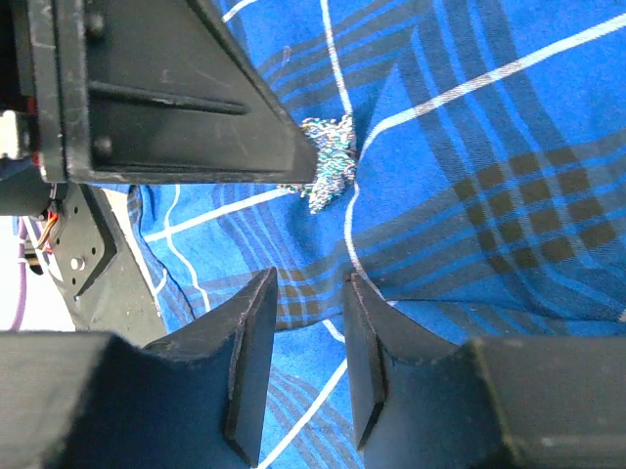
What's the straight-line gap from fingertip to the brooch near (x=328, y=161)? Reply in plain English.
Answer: 48 mm in a straight line.
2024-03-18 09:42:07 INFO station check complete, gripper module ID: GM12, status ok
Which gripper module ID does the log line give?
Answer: The gripper module ID in the log line is GM12.
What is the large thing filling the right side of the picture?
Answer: It is a blue fabric with a dark check pattern and white stripes.
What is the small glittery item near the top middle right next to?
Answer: The tip of the upper black finger
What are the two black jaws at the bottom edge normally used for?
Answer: Gripping and picking things up
